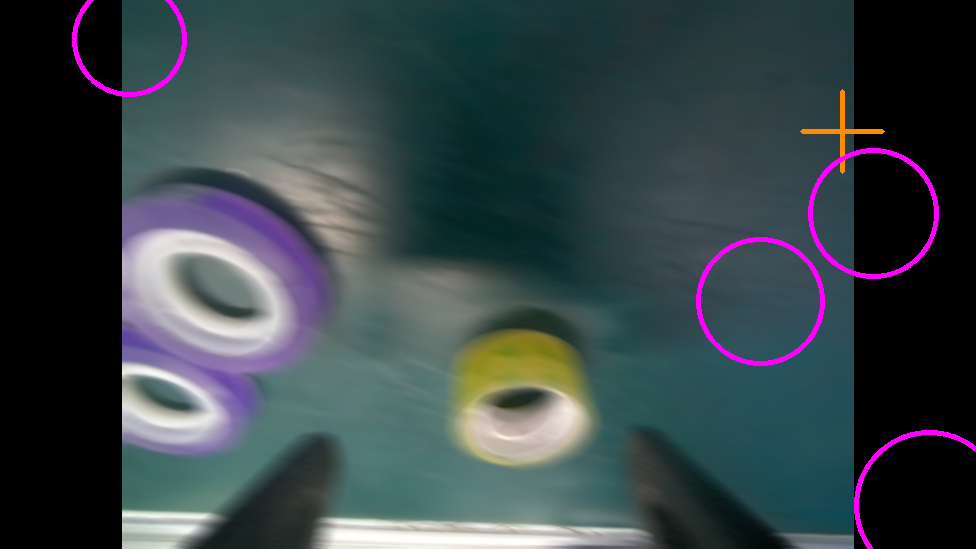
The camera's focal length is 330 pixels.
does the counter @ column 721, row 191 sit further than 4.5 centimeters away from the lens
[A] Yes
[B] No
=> [A]
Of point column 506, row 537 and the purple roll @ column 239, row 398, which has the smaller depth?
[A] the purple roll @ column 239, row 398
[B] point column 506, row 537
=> [A]
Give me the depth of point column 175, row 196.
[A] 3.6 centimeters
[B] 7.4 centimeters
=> [B]
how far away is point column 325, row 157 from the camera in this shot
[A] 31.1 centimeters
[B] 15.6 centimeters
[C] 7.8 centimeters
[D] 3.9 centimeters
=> [C]
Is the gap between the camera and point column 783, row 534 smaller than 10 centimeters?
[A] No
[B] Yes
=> [A]
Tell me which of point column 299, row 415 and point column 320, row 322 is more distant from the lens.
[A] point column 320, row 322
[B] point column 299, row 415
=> [B]
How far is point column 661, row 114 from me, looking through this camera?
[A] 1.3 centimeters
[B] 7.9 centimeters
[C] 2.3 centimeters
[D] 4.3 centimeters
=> [B]
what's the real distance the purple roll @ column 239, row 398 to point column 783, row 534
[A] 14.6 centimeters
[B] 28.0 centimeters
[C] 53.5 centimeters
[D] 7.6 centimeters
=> [B]
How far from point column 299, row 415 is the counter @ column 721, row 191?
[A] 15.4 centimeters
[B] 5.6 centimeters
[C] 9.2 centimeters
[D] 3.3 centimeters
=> [A]
